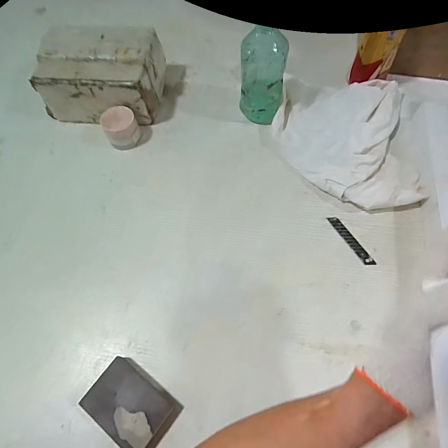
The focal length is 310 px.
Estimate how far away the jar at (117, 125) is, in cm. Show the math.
Endpoints: (112, 107), (129, 149)
Real size ≈ 8.7 cm
Apparent size = √((129 − 112)² + (149 − 107)²) = 45 px
Distance from the camera = focal length × real size / apparent size = 310 × 8.7 / 45 = 59.9 cm
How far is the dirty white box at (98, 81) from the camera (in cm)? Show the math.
Endpoints: (30, 77), (165, 76)
Real size ≈ 27.0 cm
Apparent size = √((165 − 30)² + (77 − 76)²) = 135 px
Distance from the camera = focal length × real size / apparent size = 310 × 27.0 / 135 = 62.0 cm
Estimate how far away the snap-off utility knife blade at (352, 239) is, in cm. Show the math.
Endpoints: (330, 217), (372, 265)
Real size ≈ 10.2 cm
Apparent size = √((372 − 330)² + (265 − 217)²) = 64 px
Distance from the camera = focal length × real size / apparent size = 310 × 10.2 / 64 = 49.4 cm
